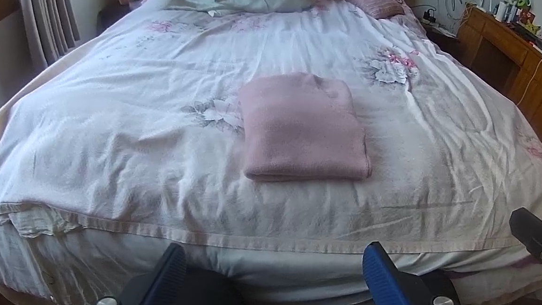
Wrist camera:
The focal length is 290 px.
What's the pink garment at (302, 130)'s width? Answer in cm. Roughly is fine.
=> The true width of the pink garment at (302, 130) is 22 centimetres.
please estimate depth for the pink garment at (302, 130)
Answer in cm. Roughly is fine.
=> The scene depth at the pink garment at (302, 130) is 50 centimetres.
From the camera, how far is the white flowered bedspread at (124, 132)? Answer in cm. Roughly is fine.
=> The white flowered bedspread at (124, 132) is at a depth of 49 centimetres.
